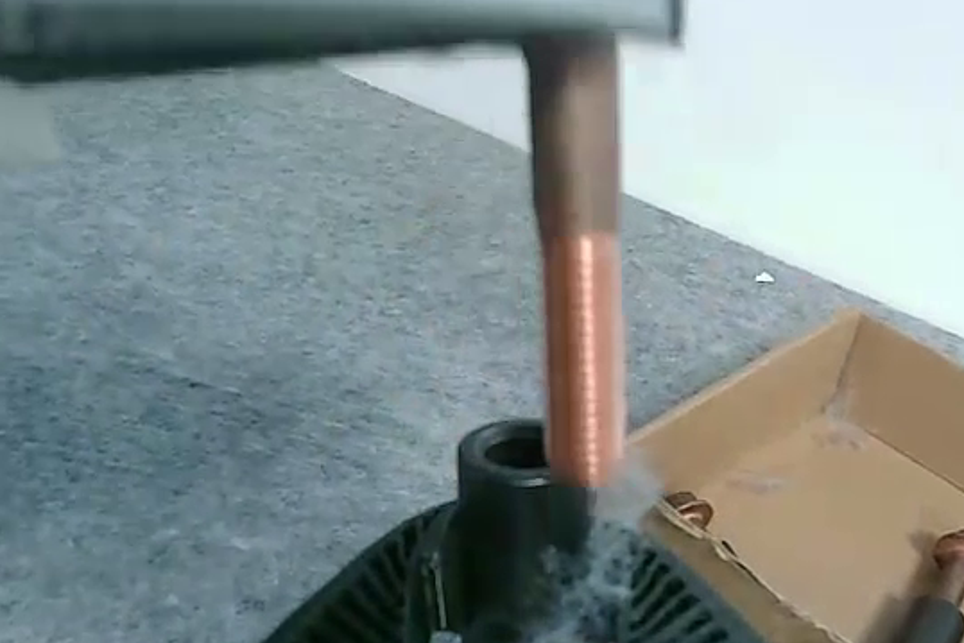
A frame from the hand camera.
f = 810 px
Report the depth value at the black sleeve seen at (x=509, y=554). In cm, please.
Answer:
10.7 centimetres
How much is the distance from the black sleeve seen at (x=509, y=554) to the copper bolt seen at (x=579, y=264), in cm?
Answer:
4.0 centimetres
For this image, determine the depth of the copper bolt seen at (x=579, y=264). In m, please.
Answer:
0.097 metres
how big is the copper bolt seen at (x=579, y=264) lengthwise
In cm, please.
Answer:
5.5 centimetres
